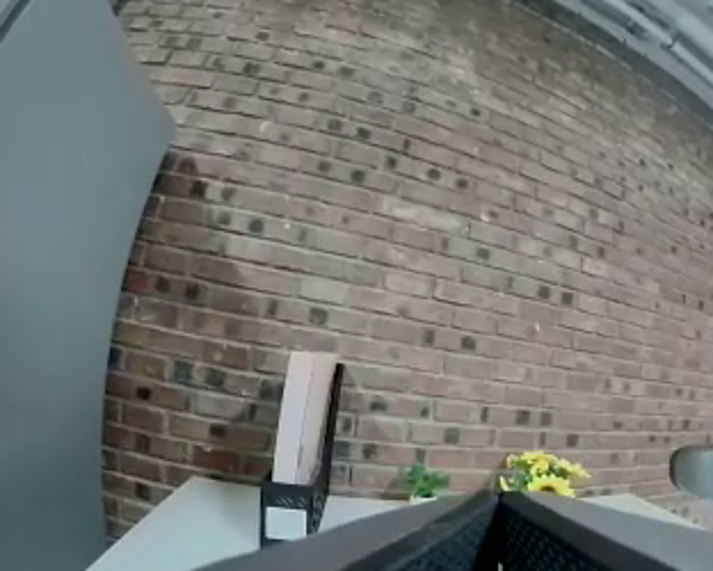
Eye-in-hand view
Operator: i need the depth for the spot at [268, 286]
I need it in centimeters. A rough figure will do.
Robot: 82 cm
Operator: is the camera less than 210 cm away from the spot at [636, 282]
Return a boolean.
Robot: true
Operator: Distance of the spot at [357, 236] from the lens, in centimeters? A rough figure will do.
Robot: 84 cm
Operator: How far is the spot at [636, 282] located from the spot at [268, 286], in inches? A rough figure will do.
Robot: 42 in
